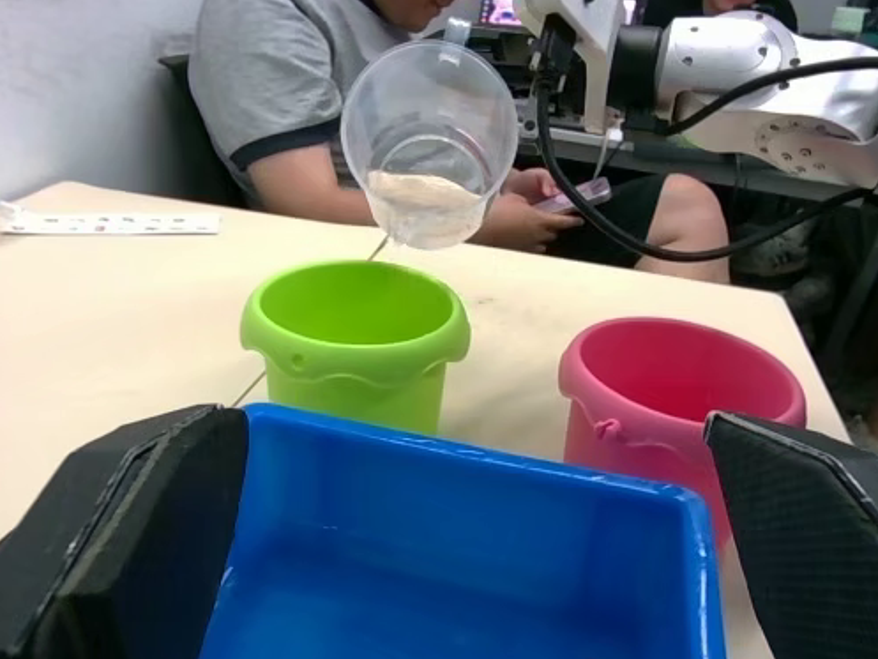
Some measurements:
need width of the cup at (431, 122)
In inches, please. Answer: That'd be about 3.7 inches.
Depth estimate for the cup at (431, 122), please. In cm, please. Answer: Maybe 38.4 centimetres.
